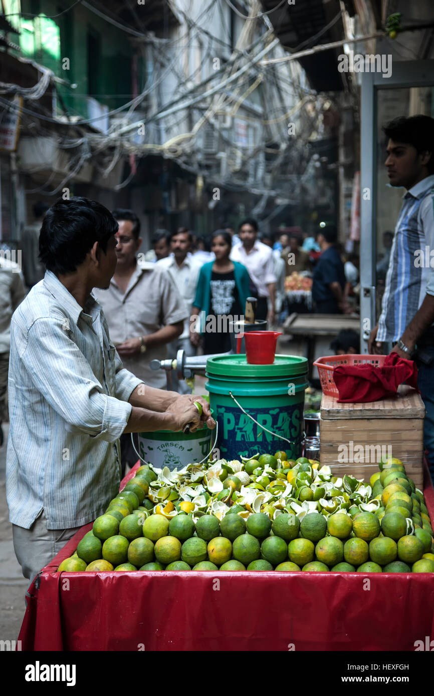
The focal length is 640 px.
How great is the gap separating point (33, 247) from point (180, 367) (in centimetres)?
842

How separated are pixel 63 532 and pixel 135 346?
2.02 m

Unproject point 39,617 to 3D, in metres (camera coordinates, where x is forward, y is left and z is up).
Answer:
(1.85, 0.51, -0.77)

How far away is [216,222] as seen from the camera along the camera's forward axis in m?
26.1

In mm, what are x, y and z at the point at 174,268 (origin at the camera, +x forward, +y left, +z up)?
(8188, 546, 1012)

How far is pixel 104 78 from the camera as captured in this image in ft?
54.3

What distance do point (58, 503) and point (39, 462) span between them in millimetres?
151

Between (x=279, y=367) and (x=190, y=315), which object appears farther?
(x=190, y=315)

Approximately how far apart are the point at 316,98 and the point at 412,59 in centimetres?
1125

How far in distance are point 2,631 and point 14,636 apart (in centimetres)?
9

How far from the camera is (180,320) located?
4.44 meters

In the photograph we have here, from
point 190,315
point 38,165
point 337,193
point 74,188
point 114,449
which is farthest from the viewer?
point 337,193

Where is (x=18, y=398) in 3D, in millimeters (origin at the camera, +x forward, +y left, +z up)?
(2129, 657, -169)

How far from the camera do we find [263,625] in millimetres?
1833

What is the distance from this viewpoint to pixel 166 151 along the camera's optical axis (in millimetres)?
15133

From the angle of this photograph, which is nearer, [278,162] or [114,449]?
[114,449]

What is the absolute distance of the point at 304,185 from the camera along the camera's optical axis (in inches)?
1299

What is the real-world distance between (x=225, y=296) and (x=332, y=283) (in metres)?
3.39

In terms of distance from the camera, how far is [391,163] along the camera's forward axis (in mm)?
3371

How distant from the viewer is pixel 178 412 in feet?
8.13

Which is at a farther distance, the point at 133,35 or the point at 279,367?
the point at 133,35

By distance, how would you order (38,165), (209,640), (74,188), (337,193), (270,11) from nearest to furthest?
(209,640) < (270,11) < (38,165) < (74,188) < (337,193)

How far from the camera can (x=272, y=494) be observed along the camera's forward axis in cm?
228
